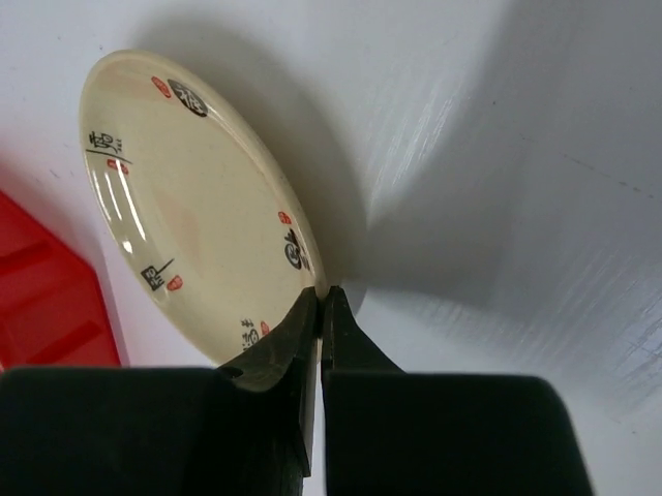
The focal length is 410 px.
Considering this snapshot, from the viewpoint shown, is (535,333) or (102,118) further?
(102,118)

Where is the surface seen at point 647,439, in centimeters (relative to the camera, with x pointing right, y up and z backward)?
(8.7, -5.5, -11.4)

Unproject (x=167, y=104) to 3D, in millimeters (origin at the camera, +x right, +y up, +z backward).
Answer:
(-66, 54, -155)

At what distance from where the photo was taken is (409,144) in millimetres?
115

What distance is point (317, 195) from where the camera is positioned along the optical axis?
5.67 inches

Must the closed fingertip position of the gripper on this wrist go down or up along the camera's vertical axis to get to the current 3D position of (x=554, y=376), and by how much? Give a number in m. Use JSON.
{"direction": "down", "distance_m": 0.021}

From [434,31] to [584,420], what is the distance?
0.120 m

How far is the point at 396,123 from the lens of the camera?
115 mm

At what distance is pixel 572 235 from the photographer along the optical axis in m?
0.101

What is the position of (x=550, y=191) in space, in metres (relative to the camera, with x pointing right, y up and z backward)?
(0.052, 0.013, -0.099)

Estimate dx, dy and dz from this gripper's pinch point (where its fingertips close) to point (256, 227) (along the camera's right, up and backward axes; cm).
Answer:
(-2.8, 2.6, -1.4)

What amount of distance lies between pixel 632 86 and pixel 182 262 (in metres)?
0.194

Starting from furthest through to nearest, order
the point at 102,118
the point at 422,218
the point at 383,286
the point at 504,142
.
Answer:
the point at 102,118 > the point at 383,286 > the point at 422,218 > the point at 504,142

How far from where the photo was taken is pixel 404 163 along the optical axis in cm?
11.9

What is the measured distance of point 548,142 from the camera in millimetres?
95

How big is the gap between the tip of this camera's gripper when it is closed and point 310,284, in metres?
0.008

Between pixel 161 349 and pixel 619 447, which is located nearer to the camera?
pixel 619 447

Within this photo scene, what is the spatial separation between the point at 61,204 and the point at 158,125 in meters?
0.178

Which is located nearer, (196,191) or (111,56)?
(111,56)

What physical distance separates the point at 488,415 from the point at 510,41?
0.287 ft

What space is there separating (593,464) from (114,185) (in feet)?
0.754

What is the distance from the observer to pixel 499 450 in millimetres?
30

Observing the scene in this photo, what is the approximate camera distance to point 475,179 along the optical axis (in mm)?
109

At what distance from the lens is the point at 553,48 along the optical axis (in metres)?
0.086

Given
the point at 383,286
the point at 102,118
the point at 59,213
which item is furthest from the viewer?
the point at 59,213

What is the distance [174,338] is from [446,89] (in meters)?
0.250

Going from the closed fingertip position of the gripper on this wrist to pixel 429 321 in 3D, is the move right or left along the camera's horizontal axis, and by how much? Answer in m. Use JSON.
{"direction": "right", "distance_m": 0.037}
